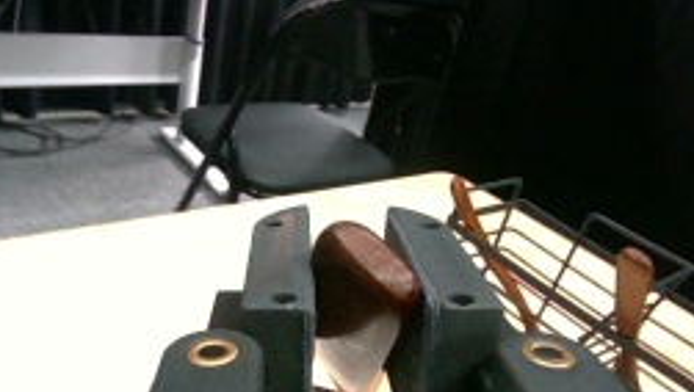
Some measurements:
please estimate depth for point <648, 92>
[cm] Answer in JSON.
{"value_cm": 139.3}
Checking: how far is point <164, 244> from my camera right now (cm)? Answer in JSON.
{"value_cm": 50.6}
depth check: point <167, 37> beyond point <435, 37>? Answer in JSON.
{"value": true}
Please report the distance between the lens and point <56, 9>. [cm] Answer in JSON.
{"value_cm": 177.8}
How far away from the viewer does point <222, 360> sit (cm)? Answer in JSON.
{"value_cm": 6.7}
Point <200, 365> — depth (cm)? Answer in JSON.
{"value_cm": 6.6}
How far would I have to move to get from point <648, 92> to point <164, 244> in a straight line (cm)? Answer in JSON.
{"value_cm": 123.1}
How far from point <167, 37> is point <435, 37> (cm)? Answer in JSON.
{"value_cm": 125.3}
